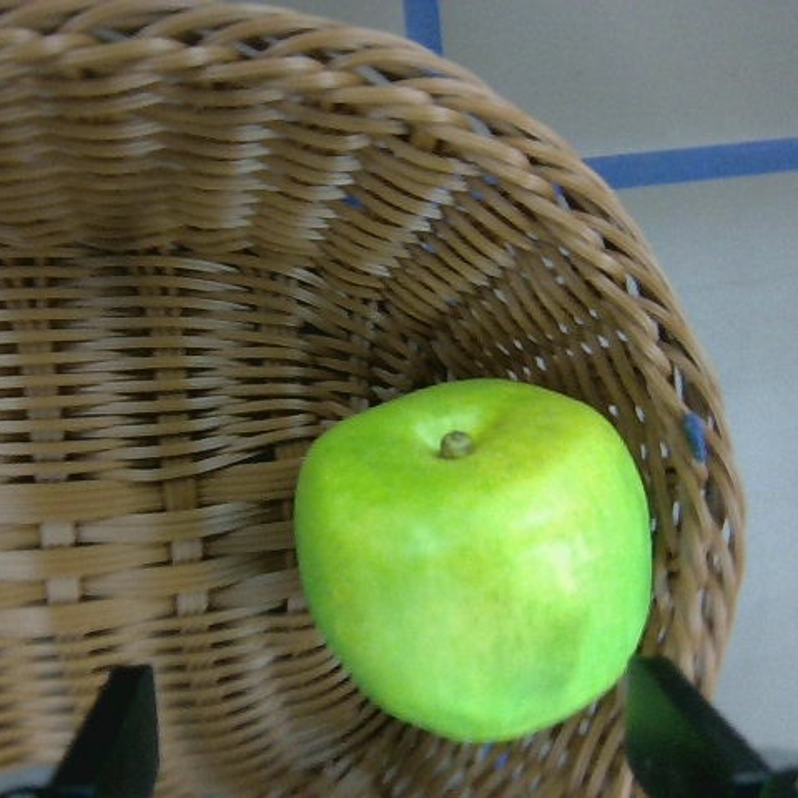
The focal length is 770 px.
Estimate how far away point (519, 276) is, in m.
0.18
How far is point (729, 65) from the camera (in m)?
0.23
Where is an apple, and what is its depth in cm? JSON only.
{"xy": [477, 556], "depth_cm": 15.1}
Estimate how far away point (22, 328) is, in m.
0.20
